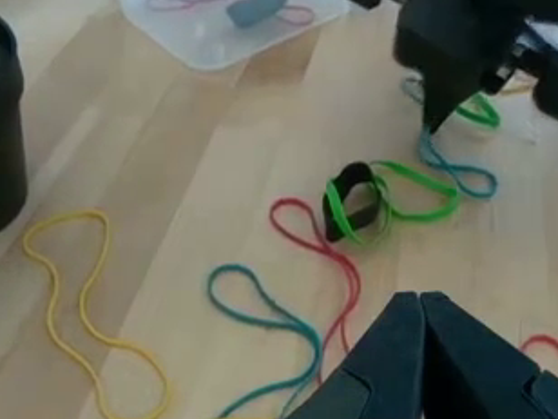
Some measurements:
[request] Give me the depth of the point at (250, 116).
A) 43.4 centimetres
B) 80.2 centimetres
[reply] A)
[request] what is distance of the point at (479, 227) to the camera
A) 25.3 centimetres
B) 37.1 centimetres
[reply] B)
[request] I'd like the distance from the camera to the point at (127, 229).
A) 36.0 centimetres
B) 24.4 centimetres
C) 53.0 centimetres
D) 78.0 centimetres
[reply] A)
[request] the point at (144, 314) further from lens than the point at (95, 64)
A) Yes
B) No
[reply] B)
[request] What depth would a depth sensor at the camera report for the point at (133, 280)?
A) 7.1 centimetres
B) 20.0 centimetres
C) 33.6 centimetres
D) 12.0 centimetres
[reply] C)
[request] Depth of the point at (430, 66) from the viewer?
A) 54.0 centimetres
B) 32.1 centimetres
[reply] B)
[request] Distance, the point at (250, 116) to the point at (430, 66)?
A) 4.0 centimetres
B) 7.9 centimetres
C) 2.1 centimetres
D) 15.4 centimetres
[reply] D)
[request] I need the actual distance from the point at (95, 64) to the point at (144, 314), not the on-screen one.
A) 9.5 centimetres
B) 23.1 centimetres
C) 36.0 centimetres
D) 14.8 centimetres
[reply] B)
